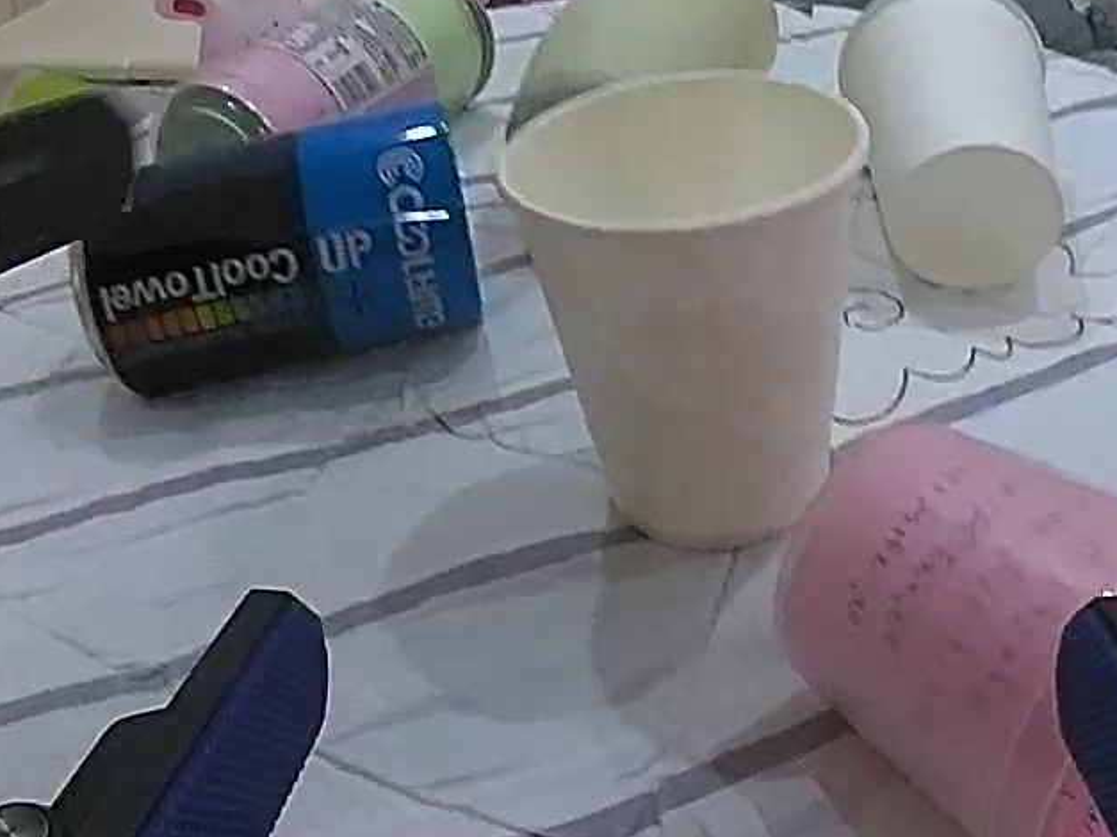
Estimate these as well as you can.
Q1. If a visual-servo error is the green cup at (663, 20)'s pixel position minus the pink cup at (1002, 617)'s, does the x part of that error point right or left?
A1. left

Q2. A person stands across from the camera looking straight at it. To that person, is the green cup at (663, 20) on the right or left side of the pink cup at (1002, 617)?
A2. right

